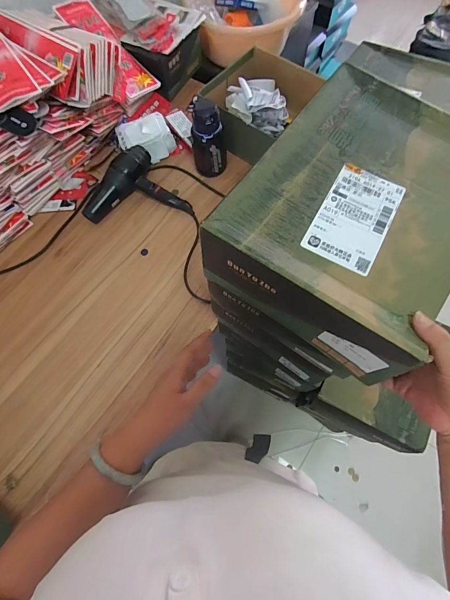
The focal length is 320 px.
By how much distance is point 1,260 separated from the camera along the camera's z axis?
0.850 meters

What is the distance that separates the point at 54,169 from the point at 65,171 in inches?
1.35

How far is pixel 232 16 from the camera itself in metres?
1.182

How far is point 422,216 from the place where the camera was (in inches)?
13.99

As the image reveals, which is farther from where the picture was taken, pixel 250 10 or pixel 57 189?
pixel 250 10

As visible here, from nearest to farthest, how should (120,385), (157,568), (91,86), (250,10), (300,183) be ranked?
1. (157,568)
2. (300,183)
3. (120,385)
4. (91,86)
5. (250,10)

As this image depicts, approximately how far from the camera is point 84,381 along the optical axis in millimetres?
712

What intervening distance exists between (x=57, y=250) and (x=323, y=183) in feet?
2.453

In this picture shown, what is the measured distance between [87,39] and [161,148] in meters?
0.281

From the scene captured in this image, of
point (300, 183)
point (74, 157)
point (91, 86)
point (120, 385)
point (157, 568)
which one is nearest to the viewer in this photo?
point (157, 568)

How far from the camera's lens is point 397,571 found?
0.214m

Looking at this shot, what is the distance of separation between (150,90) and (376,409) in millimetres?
1051

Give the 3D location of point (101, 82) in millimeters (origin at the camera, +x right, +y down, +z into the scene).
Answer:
(-320, -564, 829)

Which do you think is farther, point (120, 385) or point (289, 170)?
point (120, 385)

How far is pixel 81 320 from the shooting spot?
0.771 m

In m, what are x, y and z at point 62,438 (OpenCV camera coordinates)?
(-0.339, 0.289, 0.668)

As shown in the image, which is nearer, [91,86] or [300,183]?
[300,183]

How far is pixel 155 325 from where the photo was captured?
0.753m

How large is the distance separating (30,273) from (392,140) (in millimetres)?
845

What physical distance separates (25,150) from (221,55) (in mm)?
772

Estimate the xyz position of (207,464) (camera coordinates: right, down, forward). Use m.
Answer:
(-0.022, 0.203, 0.395)

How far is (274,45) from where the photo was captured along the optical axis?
111.4 centimetres

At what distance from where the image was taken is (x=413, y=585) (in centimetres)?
20.5
